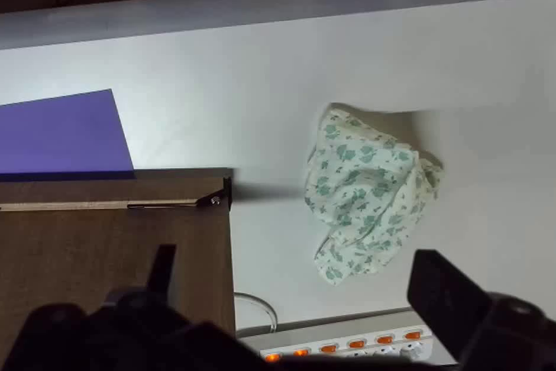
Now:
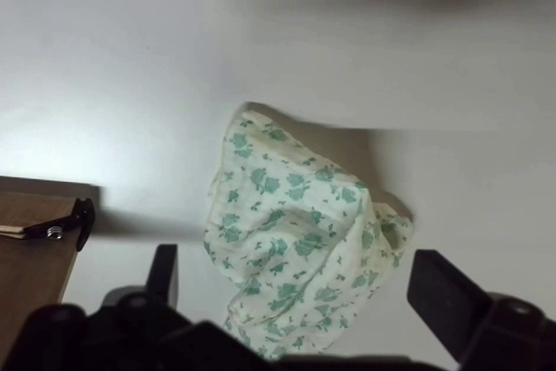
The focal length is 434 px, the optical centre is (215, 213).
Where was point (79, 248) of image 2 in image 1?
[229, 209]
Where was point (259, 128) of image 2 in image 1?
[343, 120]
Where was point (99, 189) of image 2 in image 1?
[233, 169]
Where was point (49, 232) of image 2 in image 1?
[213, 201]
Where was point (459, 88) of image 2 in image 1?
[469, 78]
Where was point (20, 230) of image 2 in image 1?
[195, 201]
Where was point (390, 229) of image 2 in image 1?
[429, 175]
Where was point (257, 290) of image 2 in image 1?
[349, 222]
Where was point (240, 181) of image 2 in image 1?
[329, 155]
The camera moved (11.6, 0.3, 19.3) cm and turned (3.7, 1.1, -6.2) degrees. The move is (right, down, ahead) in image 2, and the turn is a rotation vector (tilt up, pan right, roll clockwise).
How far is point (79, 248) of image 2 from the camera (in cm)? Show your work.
In image 1: (229, 209)
Lens distortion: small
With the camera's turn undone = (229, 209) rotated by (-3.7, -1.1, 6.2) degrees = (220, 238)
Parallax in x = 220 - 79 = 141 px
Pixels from centre = 220 - 215 = 5 px
Depth = (focal length * move right - pixels from centre * move ahead) / parallax = (434 * 11.6 - 5 * 19.3) / 141 = (5034.4 - 96.5) / 141 = 4937.9 / 141 = 35.0 cm
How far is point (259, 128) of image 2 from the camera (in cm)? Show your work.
In image 1: (343, 120)
Lens distortion: small
With the camera's turn undone = (343, 120) rotated by (-3.7, -1.1, 6.2) degrees = (340, 163)
Parallax in x = 340 - 259 = 81 px
Pixels from centre = 340 - 215 = 125 px
Depth = (focal length * move right - pixels from centre * move ahead) / parallax = (434 * 11.6 - 125 * 19.3) / 81 = (5034.4 - 2412.5) / 81 = 2621.9 / 81 = 32.4 cm
